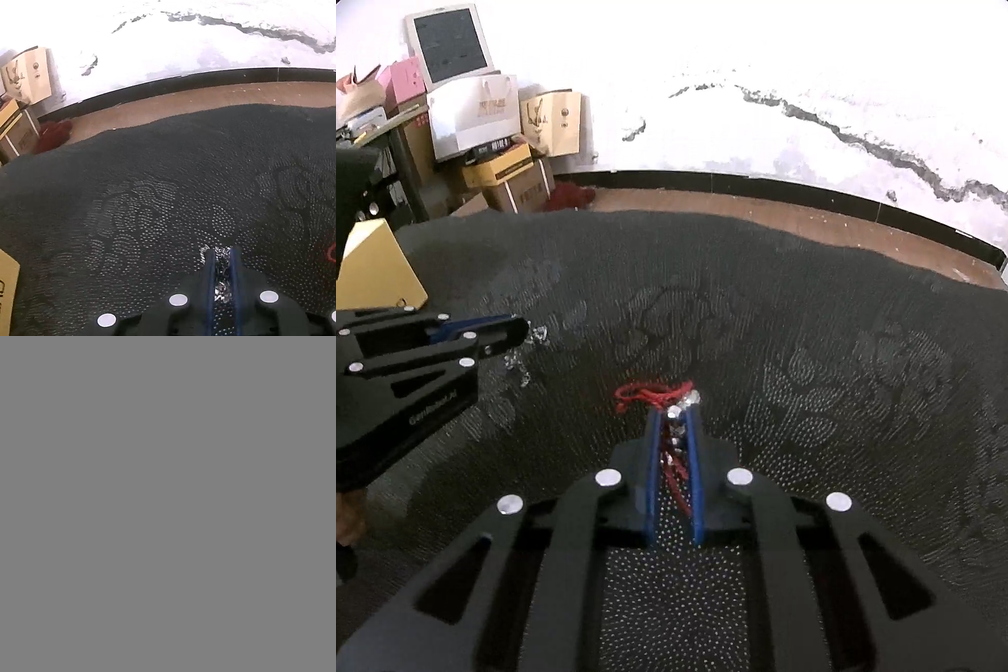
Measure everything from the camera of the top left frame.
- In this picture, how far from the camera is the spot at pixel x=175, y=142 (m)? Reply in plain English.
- The distance from the camera to the spot at pixel x=175, y=142 is 0.257m.
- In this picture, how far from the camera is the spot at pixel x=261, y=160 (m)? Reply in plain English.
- The distance from the camera to the spot at pixel x=261, y=160 is 0.209m.
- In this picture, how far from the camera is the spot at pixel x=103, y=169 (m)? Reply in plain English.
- The distance from the camera to the spot at pixel x=103, y=169 is 0.251m.
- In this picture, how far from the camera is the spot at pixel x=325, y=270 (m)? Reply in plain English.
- The distance from the camera to the spot at pixel x=325, y=270 is 0.117m.
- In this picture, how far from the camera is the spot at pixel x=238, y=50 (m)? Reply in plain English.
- The distance from the camera to the spot at pixel x=238, y=50 is 1.223m.
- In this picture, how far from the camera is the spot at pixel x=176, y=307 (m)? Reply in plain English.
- The distance from the camera to the spot at pixel x=176, y=307 is 0.072m.
